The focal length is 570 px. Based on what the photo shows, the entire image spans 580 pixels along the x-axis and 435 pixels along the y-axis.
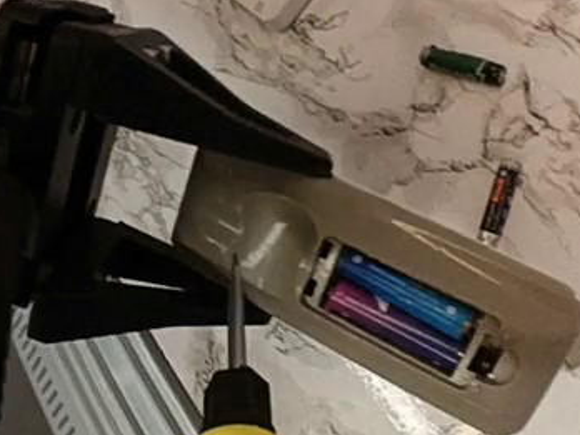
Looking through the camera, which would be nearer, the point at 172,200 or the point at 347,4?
the point at 347,4

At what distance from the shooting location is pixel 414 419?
254 mm

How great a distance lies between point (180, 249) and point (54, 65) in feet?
0.259

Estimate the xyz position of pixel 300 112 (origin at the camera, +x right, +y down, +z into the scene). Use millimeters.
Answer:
(6, -57, 311)

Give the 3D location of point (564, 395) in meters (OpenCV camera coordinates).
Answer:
(0.118, 0.075, 0.219)

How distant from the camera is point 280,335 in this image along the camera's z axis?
299 millimetres

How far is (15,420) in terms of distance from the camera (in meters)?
0.422

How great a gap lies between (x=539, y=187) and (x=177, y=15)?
0.264m

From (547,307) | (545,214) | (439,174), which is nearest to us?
(547,307)

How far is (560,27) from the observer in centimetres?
23.7

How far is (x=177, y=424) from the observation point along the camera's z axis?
1.079 ft

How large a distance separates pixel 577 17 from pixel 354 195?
0.157m

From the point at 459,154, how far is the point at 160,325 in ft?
0.519

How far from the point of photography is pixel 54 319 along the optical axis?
164mm

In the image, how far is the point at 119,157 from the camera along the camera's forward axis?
1.276ft

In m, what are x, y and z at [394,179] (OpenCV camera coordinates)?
(0.051, -0.018, 0.276)

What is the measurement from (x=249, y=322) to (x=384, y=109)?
0.473ft

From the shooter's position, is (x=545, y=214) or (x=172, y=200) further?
(x=172, y=200)

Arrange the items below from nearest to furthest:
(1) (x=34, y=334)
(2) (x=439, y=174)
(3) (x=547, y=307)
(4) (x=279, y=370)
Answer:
(3) (x=547, y=307) < (1) (x=34, y=334) < (2) (x=439, y=174) < (4) (x=279, y=370)

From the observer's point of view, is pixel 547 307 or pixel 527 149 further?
pixel 527 149

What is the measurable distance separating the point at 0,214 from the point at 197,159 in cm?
9.4

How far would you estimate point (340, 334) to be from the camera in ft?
0.554

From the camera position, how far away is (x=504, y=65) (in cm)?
24.7
